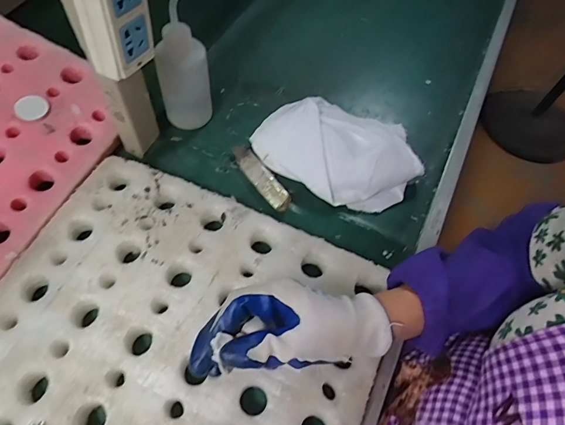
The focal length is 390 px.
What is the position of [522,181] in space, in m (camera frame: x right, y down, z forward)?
(1.006, -0.129, 1.644)

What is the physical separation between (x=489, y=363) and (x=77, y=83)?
21.25 inches

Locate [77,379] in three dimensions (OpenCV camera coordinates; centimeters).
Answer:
(-18.2, 14.8, 34.8)

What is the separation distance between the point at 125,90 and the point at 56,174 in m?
0.13

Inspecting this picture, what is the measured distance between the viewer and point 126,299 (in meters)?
0.39

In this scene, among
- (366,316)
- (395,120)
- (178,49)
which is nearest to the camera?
(366,316)

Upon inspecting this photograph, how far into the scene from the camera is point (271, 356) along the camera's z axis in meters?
0.29

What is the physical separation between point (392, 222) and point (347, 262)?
98mm

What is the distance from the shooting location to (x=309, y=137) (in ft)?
1.62

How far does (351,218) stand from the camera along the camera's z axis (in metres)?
0.48

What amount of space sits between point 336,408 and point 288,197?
240 mm

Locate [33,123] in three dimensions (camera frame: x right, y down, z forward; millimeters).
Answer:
(-292, -104, 459)

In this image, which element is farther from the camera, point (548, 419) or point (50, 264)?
point (50, 264)

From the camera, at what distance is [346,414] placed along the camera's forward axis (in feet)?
1.14

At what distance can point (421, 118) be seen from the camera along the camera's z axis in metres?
0.59

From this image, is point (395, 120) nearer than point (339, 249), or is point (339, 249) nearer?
point (339, 249)

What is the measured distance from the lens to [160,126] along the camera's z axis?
1.720 ft

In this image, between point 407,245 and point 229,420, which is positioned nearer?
point 229,420

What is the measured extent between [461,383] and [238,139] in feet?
1.25

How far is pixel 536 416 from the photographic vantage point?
0.24 metres

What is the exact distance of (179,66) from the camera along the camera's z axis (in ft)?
1.53

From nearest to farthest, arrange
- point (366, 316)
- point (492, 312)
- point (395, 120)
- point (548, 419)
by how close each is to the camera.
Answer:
point (548, 419) → point (366, 316) → point (492, 312) → point (395, 120)

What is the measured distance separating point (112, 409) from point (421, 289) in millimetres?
290
